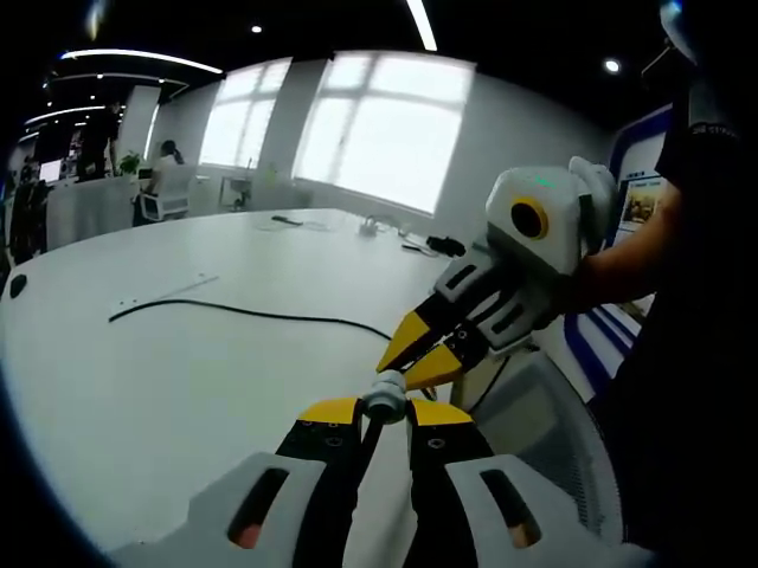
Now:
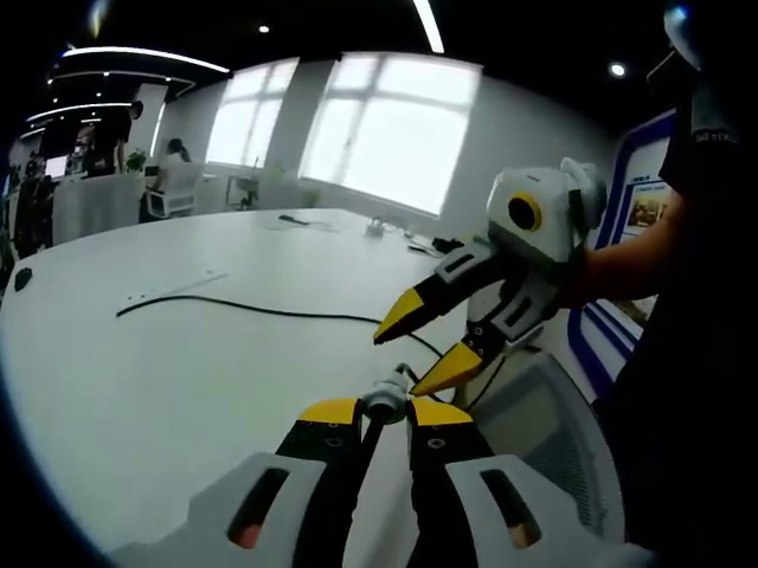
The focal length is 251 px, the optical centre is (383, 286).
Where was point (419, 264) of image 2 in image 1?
[414, 263]
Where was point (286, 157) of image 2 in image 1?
[279, 158]
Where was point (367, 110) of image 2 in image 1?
[360, 109]
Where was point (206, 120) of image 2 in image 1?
[199, 121]
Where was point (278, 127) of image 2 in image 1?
[272, 127]
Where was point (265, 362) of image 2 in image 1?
[259, 366]
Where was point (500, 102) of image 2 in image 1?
[494, 100]
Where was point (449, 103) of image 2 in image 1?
[442, 101]
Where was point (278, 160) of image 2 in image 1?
[272, 160]
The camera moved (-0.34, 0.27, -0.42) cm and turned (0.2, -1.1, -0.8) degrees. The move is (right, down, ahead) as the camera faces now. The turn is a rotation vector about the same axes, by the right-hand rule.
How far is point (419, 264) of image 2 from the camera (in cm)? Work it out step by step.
In image 1: (414, 263)
Lens distortion: small
Without the rotation = (414, 263) rotated by (-0.2, 1.1, 0.8) degrees = (419, 264)
Shift in x = 419 - 419 = 0 px, too small to triangulate
Estimated depth ≈ 114.1 cm
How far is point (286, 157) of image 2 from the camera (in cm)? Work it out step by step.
In image 1: (279, 158)
Lens distortion: too large to triangulate
Estimated depth ≈ 273.8 cm
